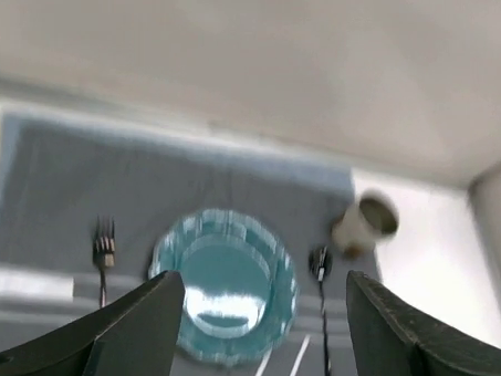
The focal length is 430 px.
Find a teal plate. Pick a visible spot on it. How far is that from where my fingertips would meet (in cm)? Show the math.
Where the fingertips would meet: pixel (261, 279), depth ~ 14.9 cm
Teal plate: pixel (237, 270), depth ~ 58.9 cm
Forward = object depth - fingertip depth = 58.9 - 14.9 = 44.0 cm
Right of the fingertips ~ -5.0 cm
Down from the fingertips ~ 3.6 cm
Straight-line distance = sqrt(forward**2 + right**2 + down**2) = sqrt(44.0**2 + (-5.0)**2 + 3.6**2) = 44.4 cm
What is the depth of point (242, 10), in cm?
51.7
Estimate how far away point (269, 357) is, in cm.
56.1
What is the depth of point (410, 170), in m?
0.868
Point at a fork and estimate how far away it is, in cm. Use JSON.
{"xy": [104, 239], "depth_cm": 52.1}
